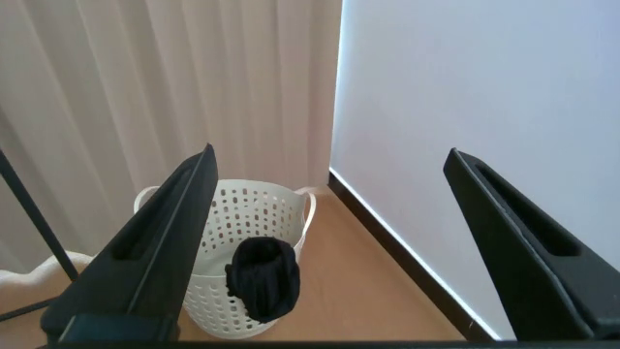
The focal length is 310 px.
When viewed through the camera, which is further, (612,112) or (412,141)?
(412,141)

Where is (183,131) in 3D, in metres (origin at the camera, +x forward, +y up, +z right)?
(1.057, 0.147, -0.418)

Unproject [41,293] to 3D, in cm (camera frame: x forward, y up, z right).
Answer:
(94.9, -36.4, -81.7)

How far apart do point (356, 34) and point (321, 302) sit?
0.826 m

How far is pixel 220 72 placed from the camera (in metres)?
1.013

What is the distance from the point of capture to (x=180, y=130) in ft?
3.438

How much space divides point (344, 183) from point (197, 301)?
0.715 metres

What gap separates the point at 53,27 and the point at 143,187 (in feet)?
1.765

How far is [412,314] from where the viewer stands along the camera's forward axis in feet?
3.002

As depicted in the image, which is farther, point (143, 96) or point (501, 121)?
point (143, 96)

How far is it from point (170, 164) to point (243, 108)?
32.1 centimetres

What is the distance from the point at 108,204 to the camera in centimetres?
103.4

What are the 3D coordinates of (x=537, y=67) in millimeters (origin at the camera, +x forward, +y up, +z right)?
(539, 188, 403)

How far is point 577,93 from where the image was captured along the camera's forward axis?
0.495m

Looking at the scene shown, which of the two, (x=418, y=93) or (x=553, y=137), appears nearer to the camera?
(x=553, y=137)

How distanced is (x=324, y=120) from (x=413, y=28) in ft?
1.755

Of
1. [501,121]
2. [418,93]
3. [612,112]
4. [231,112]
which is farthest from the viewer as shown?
[231,112]

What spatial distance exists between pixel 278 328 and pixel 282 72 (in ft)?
2.767

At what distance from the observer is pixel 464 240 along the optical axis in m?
0.808

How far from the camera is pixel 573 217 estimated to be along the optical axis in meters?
0.551

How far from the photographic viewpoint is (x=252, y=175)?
52.02 inches

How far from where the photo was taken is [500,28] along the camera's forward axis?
0.579 meters

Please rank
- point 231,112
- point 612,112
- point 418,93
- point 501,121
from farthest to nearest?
point 231,112, point 418,93, point 501,121, point 612,112
